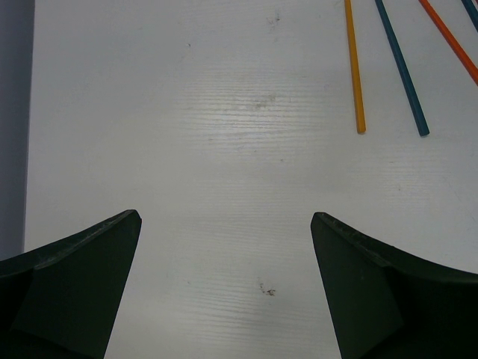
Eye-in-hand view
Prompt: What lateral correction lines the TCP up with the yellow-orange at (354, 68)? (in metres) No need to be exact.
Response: 0.12 metres right.

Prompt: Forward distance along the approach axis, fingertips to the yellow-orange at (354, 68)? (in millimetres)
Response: Approximately 181 millimetres.

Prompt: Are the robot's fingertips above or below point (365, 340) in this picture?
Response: Above.

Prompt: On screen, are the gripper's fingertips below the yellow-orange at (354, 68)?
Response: Yes.

